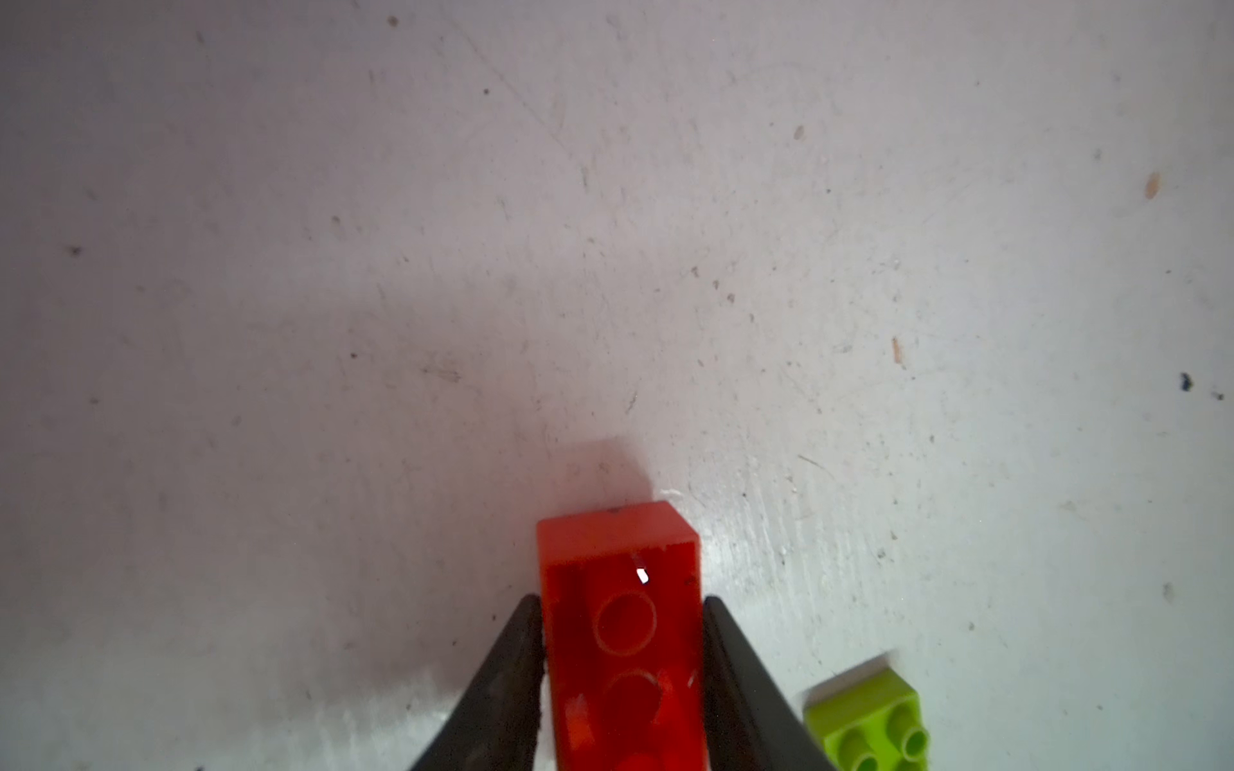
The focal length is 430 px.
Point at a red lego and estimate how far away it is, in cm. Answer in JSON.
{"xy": [619, 560], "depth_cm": 8.1}
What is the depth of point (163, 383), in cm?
8.3
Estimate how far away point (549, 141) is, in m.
0.10
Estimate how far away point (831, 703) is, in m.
0.12
